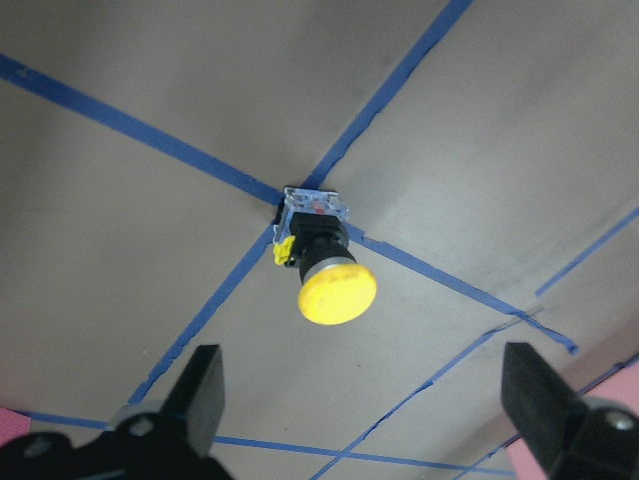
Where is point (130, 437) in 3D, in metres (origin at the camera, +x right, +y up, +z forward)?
(-0.040, -0.040, 0.095)

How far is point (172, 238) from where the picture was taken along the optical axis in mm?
304

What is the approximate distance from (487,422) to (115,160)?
55.1cm

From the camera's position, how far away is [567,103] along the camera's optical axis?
327mm

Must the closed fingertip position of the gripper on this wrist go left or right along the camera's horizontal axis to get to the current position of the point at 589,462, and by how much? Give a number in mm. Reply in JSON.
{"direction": "right", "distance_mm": 34}

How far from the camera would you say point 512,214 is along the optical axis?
0.380 meters

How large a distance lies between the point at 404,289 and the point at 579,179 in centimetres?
16.7

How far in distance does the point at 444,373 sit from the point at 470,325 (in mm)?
73

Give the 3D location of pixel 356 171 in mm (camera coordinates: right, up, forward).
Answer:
(20, 45, 312)

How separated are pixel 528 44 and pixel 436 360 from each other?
12.28 inches

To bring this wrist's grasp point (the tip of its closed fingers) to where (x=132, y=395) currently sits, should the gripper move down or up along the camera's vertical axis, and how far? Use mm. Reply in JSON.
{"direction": "down", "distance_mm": 90}

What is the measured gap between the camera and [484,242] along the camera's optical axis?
1.284ft

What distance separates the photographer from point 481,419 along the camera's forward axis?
59.5 cm

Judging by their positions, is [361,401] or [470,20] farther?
[361,401]

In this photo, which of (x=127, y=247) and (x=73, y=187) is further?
(x=127, y=247)

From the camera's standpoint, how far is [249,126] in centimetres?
27.2

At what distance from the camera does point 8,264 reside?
0.283 meters

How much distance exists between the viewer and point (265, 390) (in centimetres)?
43.1

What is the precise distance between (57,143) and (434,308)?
1.057ft

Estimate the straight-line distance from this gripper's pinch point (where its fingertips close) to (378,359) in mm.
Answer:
304

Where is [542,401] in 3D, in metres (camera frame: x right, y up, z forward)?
(0.054, -0.041, 0.116)

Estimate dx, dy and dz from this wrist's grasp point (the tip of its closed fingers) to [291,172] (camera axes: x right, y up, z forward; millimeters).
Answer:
(-35, 81, 139)

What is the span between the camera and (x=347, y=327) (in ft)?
1.341

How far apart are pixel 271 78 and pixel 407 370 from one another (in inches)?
13.10

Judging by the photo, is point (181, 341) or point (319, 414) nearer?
point (181, 341)

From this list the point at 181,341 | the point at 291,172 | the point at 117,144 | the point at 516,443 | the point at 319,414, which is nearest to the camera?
the point at 117,144

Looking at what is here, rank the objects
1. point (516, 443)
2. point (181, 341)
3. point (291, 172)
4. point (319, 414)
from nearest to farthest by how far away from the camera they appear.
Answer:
point (291, 172)
point (181, 341)
point (319, 414)
point (516, 443)
